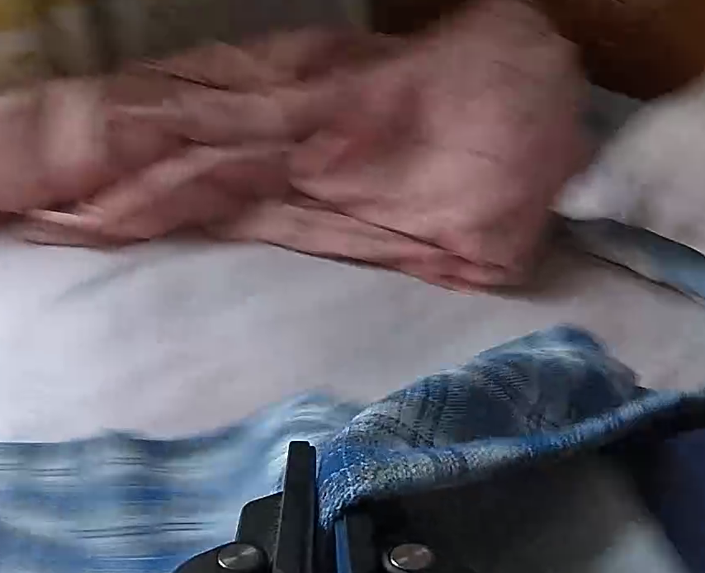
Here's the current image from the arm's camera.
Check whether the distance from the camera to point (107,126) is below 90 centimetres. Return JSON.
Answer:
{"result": true}
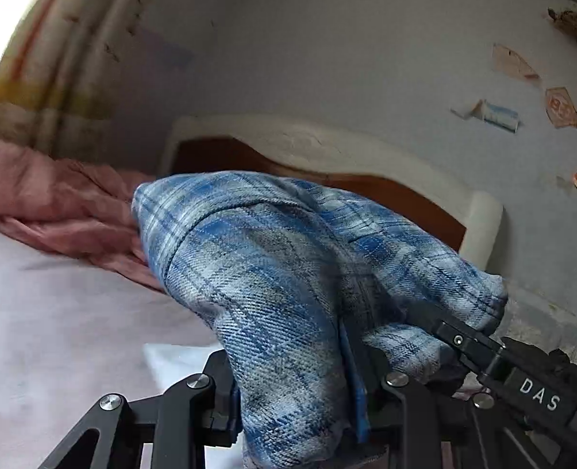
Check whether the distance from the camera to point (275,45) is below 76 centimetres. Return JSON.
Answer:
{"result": false}
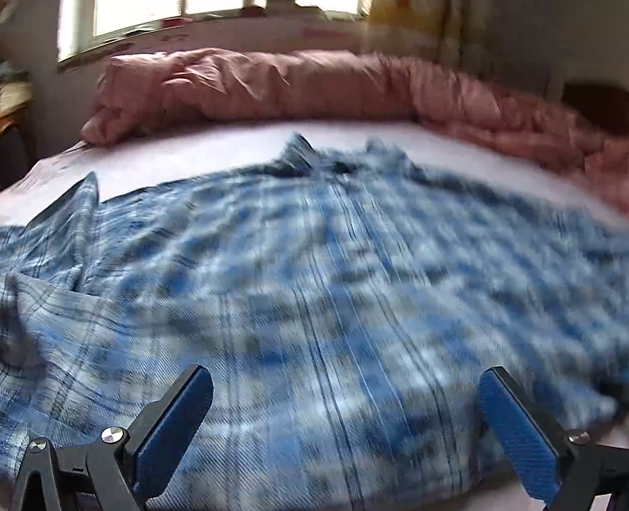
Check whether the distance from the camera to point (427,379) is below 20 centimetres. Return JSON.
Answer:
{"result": true}
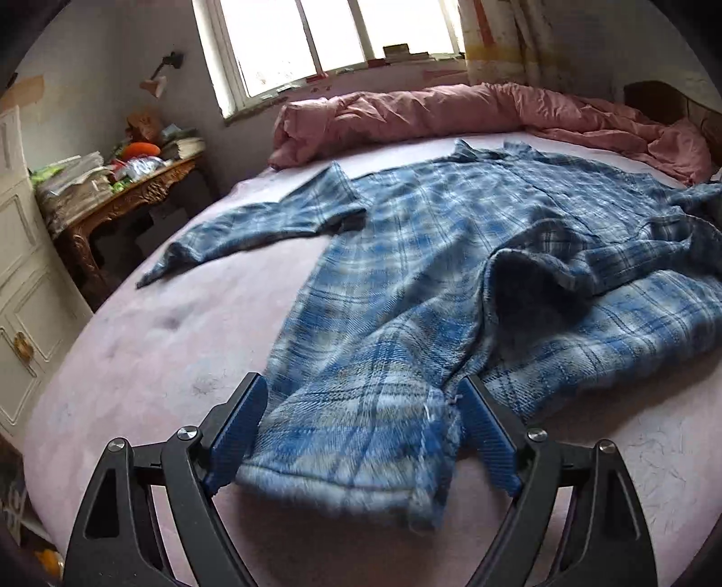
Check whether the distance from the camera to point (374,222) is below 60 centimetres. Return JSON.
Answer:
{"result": true}
